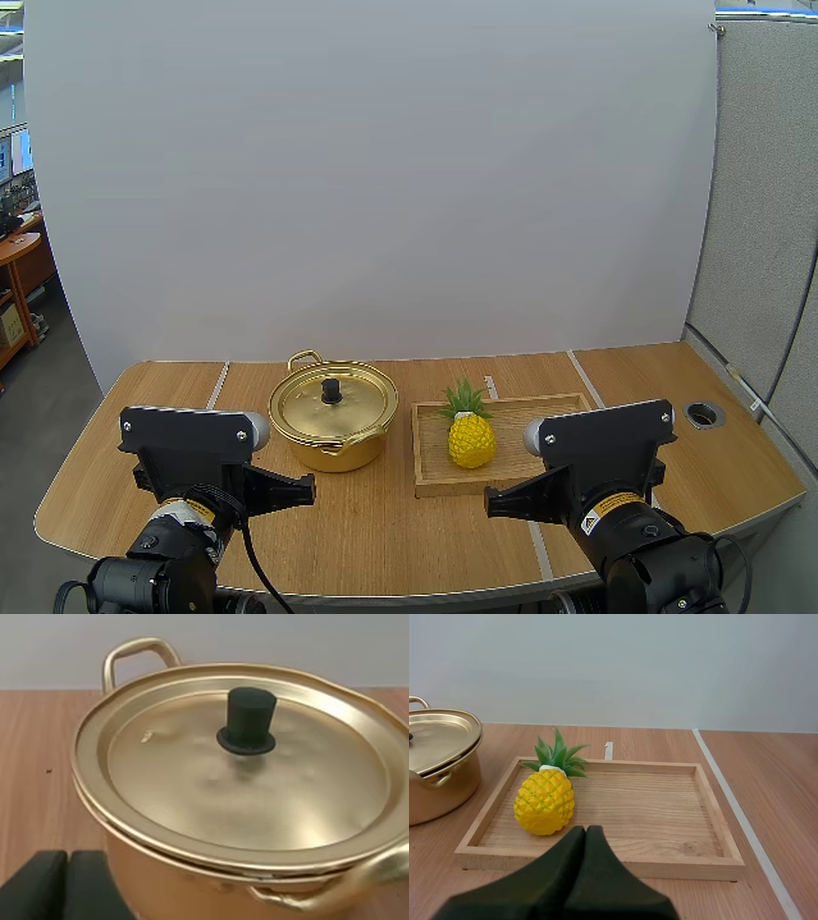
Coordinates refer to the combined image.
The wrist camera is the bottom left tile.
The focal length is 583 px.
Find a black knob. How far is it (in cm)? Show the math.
Pixel: (250, 722)
Edge pixels: (245, 756), (248, 687)
Apparent span = √((248 - 245)² + (756 - 687)²) = 69 px
True span ≈ 3.2 cm
Depth = focal length × true span / apparent span = 583 × 3.2 / 69 = 27.0 cm
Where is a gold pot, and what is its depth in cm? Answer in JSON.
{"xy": [257, 823], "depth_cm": 23.9}
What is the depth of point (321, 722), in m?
0.308
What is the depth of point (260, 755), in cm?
27.0
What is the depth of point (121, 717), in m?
0.315
